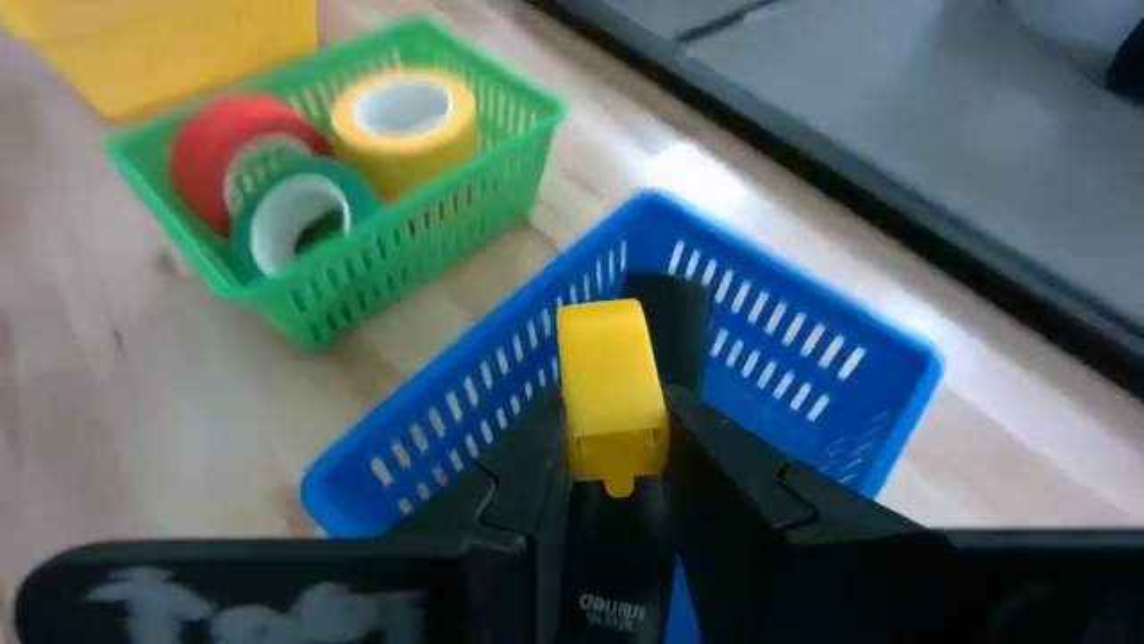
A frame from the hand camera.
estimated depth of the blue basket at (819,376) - 196 millimetres
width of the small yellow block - 17 millimetres
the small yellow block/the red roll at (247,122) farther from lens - The red roll
